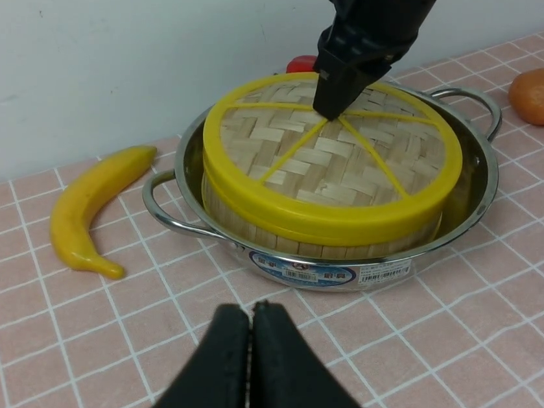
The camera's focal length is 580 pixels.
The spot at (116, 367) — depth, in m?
0.434
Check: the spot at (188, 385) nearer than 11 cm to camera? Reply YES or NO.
YES
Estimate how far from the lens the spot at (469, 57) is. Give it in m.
0.800
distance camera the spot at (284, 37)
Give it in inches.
25.9
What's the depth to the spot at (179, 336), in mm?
455
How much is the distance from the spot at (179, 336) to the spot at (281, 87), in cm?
23.5
